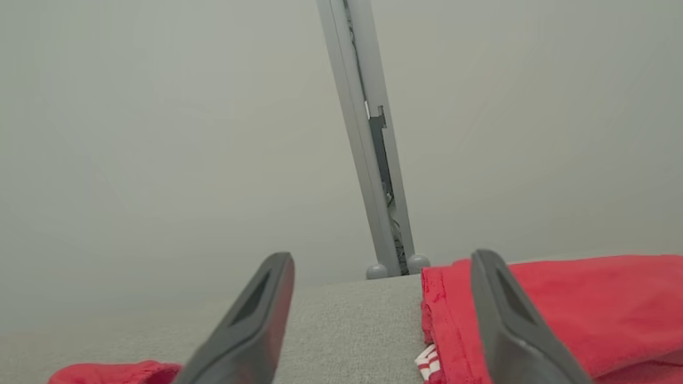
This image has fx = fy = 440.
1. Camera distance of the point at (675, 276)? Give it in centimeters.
27.8 centimetres
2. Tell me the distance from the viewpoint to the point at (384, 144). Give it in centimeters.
69.4 centimetres
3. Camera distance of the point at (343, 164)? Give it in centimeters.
70.5 centimetres
